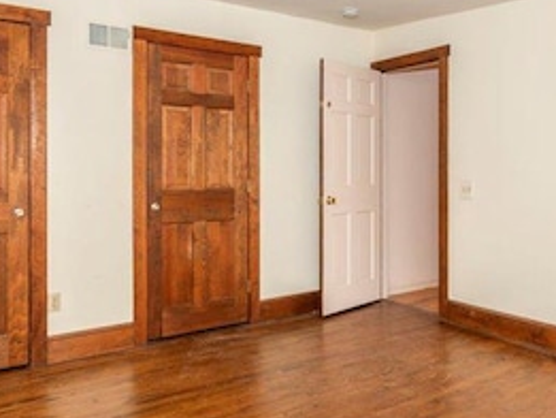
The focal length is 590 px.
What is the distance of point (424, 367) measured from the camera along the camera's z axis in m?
3.74

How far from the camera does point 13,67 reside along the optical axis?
3853mm

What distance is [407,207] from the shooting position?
5.83 meters

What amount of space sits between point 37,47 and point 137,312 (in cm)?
185

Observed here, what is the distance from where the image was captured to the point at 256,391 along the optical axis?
11.4 ft

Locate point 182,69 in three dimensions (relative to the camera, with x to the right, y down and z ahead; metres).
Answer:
(-0.67, -1.02, 4.43)

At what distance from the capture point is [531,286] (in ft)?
13.6

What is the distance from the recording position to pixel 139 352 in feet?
14.0

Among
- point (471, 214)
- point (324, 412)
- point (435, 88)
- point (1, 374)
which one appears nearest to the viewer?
point (324, 412)

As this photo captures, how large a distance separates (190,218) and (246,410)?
1.71 m

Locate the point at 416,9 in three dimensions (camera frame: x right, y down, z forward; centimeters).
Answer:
(112, -159, 457)

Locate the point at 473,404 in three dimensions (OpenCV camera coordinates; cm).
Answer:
(107, 105, 315)

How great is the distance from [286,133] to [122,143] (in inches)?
53.6

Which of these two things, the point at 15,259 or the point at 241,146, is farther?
the point at 241,146

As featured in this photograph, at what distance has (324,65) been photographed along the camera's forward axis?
4861 mm

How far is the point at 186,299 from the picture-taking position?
457 cm

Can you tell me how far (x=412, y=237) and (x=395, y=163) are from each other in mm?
795

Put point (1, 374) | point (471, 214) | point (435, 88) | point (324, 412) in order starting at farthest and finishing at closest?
point (435, 88), point (471, 214), point (1, 374), point (324, 412)

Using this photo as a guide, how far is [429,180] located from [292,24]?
7.23 feet

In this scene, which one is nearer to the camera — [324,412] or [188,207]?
[324,412]

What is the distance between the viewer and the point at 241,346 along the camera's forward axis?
4314mm

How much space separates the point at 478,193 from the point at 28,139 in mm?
3197

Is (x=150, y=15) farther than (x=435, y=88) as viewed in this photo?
No
